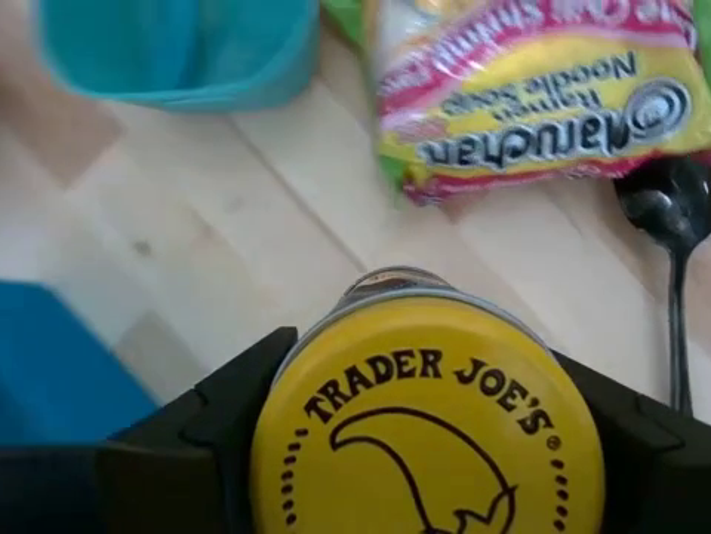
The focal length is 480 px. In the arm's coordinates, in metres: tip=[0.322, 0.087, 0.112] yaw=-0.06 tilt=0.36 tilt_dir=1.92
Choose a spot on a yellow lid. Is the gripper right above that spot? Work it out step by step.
Yellow lid: pixel (425, 436)
Going straight down, the gripper lands at: (402, 350)
Offset right in the picture ~ 0.006 m
Offset up in the picture ~ -0.002 m
Picture right, in the arm's axes = (cos(yaw), sin(yaw)) = (cos(-0.06), sin(-0.06)) = (0.998, -0.060)
Picture up, in the arm's axes = (-sin(yaw), cos(yaw)) = (0.060, 0.998)
Move = offset right * picture right + offset up * picture up = 0.006 * (0.998, -0.060) + (-0.002) * (0.060, 0.998) = (0.006, -0.002) m
Goal = tip + move = (0.322, 0.087) + (0.006, -0.002) = (0.328, 0.085) m
Length of the move = sqrt(0.006**2 + (-0.002)**2) = 0.006 m
Lined up (within 0.02 m)? 0.006 < 0.02, so yes
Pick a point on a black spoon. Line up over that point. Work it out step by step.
Black spoon: pixel (673, 193)
Going straight down, the gripper lands at: (402, 350)
Offset right in the picture ~ 0.106 m
Offset up in the picture ~ 0.046 m
Picture right, in the arm's axes = (cos(yaw), sin(yaw)) = (cos(-0.06), sin(-0.06)) = (0.998, -0.060)
Picture up, in the arm's axes = (-sin(yaw), cos(yaw)) = (0.060, 0.998)
Move = offset right * picture right + offset up * picture up = 0.106 * (0.998, -0.060) + 0.046 * (0.060, 0.998) = (0.109, 0.040) m
Goal = tip + move = (0.322, 0.087) + (0.109, 0.040) = (0.431, 0.127) m
Length of the move = sqrt(0.109**2 + 0.040**2) = 0.116 m
Lined up to begin with (within 0.02 m)? 0.116 >= 0.02, so no
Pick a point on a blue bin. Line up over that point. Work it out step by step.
Blue bin: pixel (166, 54)
Going straight down, the gripper lands at: (402, 350)
Offset right in the picture ~ -0.117 m
Offset up in the picture ~ 0.116 m
Picture right, in the arm's axes = (cos(yaw), sin(yaw)) = (cos(-0.06), sin(-0.06)) = (0.998, -0.060)
Picture up, in the arm's axes = (-sin(yaw), cos(yaw)) = (0.060, 0.998)
Move = offset right * picture right + offset up * picture up = -0.117 * (0.998, -0.060) + 0.116 * (0.060, 0.998) = (-0.110, 0.123) m
Goal = tip + move = (0.322, 0.087) + (-0.110, 0.123) = (0.212, 0.210) m
Length of the move = sqrt((-0.110)**2 + 0.123**2) = 0.165 m
Lined up to begin with (within 0.02 m)? 0.165 >= 0.02, so no
